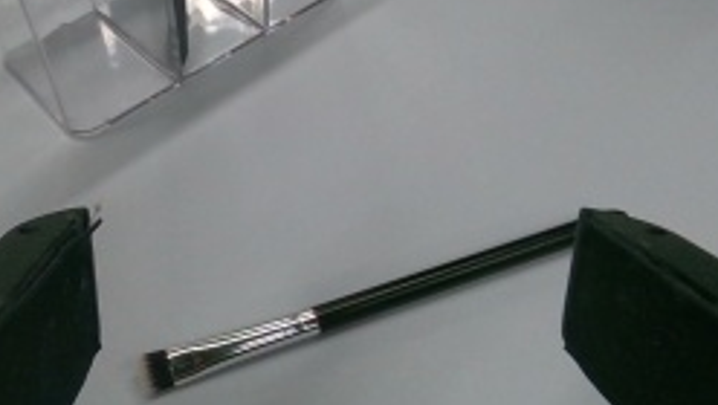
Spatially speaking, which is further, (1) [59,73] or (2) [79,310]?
(1) [59,73]

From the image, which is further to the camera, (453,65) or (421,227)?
(453,65)

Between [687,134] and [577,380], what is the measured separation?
0.107 meters

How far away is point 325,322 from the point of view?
169 millimetres

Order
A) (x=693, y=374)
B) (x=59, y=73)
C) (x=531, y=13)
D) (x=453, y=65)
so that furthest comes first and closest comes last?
(x=531, y=13), (x=453, y=65), (x=59, y=73), (x=693, y=374)

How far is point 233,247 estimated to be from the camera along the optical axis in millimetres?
183

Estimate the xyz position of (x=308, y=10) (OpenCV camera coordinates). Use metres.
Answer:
(-0.021, -0.078, 0.253)

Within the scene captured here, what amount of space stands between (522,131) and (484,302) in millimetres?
70

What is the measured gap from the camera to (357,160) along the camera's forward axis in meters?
0.209

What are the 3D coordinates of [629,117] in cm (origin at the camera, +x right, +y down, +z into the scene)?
(9.3, -3.0, 23.5)

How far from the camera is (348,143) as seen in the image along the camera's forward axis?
21.3cm

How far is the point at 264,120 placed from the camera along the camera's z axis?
21.5 cm

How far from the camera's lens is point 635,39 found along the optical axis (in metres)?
0.262

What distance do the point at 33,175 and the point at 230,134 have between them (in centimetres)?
6.6

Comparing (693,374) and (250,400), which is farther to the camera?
(250,400)

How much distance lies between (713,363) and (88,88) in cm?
17.6

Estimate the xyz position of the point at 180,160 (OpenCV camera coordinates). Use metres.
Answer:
(-0.059, -0.014, 0.200)

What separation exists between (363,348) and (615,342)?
0.087m

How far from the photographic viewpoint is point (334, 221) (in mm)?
193

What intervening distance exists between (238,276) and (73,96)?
7.8 cm

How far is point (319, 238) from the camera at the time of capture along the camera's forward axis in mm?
189

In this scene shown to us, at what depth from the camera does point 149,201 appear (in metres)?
0.189

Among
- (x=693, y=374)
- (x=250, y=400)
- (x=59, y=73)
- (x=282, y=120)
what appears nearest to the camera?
(x=693, y=374)
